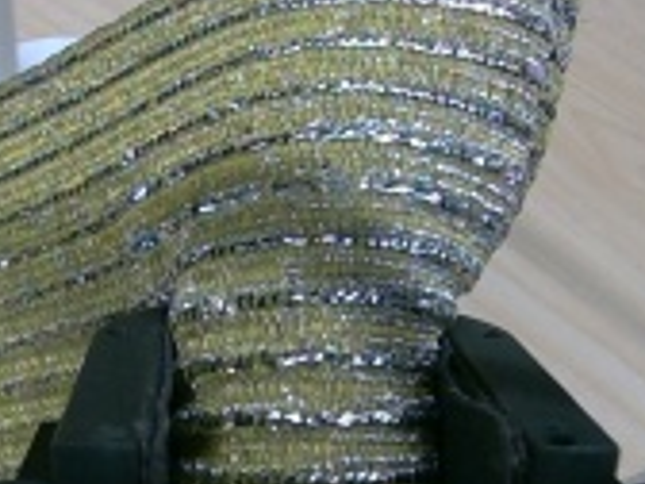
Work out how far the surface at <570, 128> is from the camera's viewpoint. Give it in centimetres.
26.8 centimetres

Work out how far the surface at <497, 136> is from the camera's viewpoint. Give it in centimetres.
10.3 centimetres

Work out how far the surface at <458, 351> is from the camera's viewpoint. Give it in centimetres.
9.7 centimetres

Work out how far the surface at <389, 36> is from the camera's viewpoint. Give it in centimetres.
10.2 centimetres

